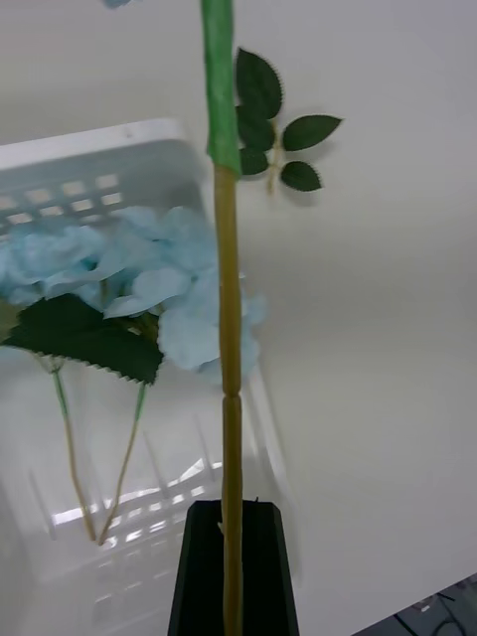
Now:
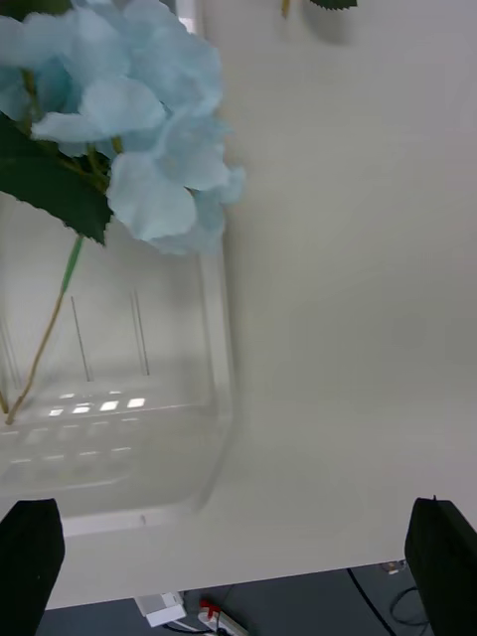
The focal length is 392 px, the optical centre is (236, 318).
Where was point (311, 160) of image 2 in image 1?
[307, 286]
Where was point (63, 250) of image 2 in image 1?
[132, 394]
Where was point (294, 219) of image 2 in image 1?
[304, 330]
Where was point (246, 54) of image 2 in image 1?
[249, 223]
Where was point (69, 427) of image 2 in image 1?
[157, 544]
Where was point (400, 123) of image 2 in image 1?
[364, 248]
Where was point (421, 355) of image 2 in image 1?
[417, 410]
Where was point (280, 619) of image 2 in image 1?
out of view
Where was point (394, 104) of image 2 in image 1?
[356, 237]
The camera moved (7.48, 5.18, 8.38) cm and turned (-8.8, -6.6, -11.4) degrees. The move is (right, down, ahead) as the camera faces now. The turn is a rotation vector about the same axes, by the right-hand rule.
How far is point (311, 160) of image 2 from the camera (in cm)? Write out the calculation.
Same point in image 1: (307, 286)
Lens distortion: small
With the camera's turn undone = (307, 286) rotated by (8.8, 6.6, 11.4) degrees = (368, 243)
Parallax in y = 243 − 160 = 83 px
Pixels from centre = 243 − 318 = -75 px
Depth = (focal length × move down − pixels from centre × move ahead) ÷ parallax = (392 × 5.18 − (-75) × 8.38) ÷ 83 = (2030.56 − (-628.5)) ÷ 83 = 2659.06 ÷ 83 = 32.0 cm
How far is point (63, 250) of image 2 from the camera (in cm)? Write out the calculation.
Same point in image 1: (132, 394)
Lens distortion: small
With the camera's turn undone = (132, 394) rotated by (8.8, 6.6, 11.4) degrees = (173, 315)
Parallax in x = 173 − 63 = 110 px
Pixels from centre = 173 − 236 = -63 px
Depth = (focal length × move right − pixels from centre × move ahead) ÷ parallax = (392 × 7.48 − (-63) × 8.38) ÷ 110 = (2932.16 − (-527.94)) ÷ 110 = 3460.1 ÷ 110 = 31.5 cm
